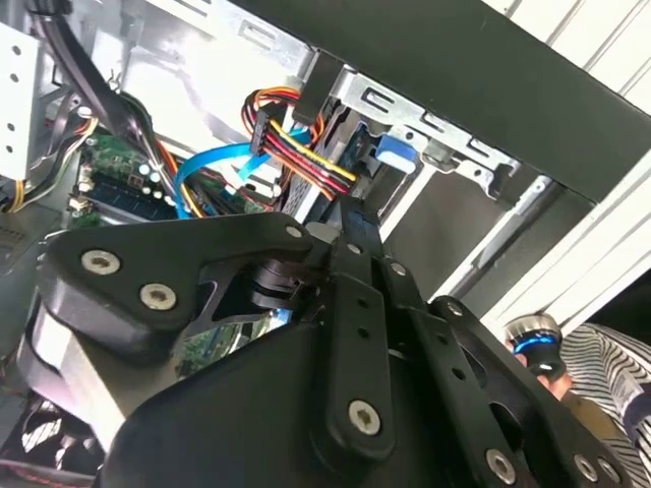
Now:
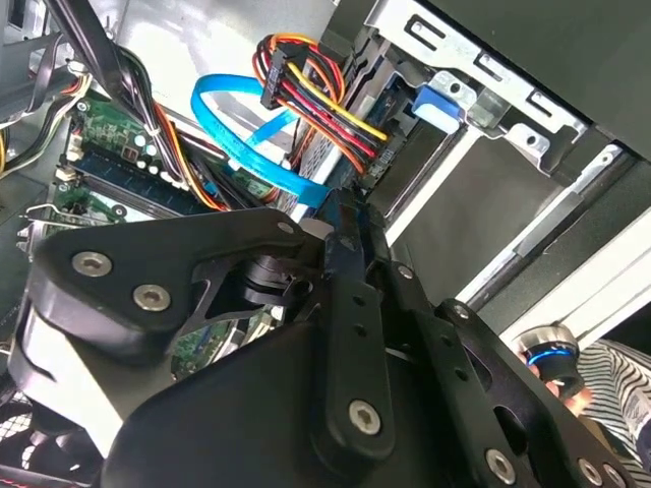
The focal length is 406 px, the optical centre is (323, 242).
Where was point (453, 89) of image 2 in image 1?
[408, 137]
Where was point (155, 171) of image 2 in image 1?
[159, 196]
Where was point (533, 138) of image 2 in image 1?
[479, 171]
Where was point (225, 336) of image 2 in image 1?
[231, 340]
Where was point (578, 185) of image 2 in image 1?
[519, 208]
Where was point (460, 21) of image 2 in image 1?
[403, 93]
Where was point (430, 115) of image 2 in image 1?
[390, 160]
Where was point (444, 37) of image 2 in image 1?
[393, 102]
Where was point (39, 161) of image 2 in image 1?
[53, 191]
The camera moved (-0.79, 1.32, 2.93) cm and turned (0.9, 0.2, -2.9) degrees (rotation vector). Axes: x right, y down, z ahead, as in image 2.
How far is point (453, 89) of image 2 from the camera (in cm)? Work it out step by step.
Same point in image 1: (408, 137)
Lens distortion: small
Corrected for the turn = (408, 137) rotated by (-0.9, -0.2, 2.9) degrees = (411, 148)
Disparity in y = 148 − 89 = 59 px
Pixels from centre = 148 − 242 = -94 px
Depth = (focal length × move down − pixels from centre × move ahead) / disparity = (406 × 1.32 − (-94) × 2.93) / 59 = (535.92 − (-275.42)) / 59 = 811.34 / 59 = 13.8 cm
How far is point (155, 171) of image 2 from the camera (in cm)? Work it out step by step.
Same point in image 1: (159, 196)
Lens distortion: small
Corrected for the turn = (159, 196) rotated by (-0.9, -0.2, 2.9) degrees = (160, 194)
Disparity in y = 194 − 171 = 23 px
Pixels from centre = 194 − 242 = -48 px
Depth = (focal length × move down − pixels from centre × move ahead) / disparity = (406 × 1.32 − (-48) × 2.93) / 23 = (535.92 − (-140.64)) / 23 = 676.56 / 23 = 29.4 cm
